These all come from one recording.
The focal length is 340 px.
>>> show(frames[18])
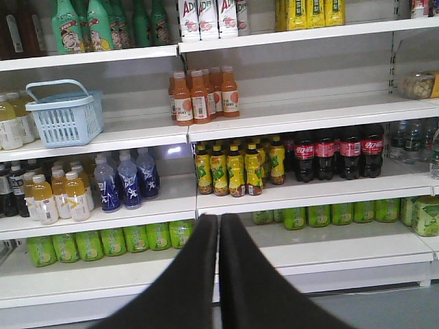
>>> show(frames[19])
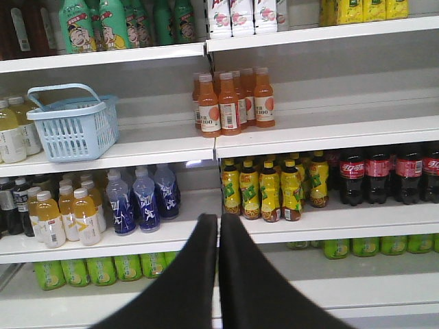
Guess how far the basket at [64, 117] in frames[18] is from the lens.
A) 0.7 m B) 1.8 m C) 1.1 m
C
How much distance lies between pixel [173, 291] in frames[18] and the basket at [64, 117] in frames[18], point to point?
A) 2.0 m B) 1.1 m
B
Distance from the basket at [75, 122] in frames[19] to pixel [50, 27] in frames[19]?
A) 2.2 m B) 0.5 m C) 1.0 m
B
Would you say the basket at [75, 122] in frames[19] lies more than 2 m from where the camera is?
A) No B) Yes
A
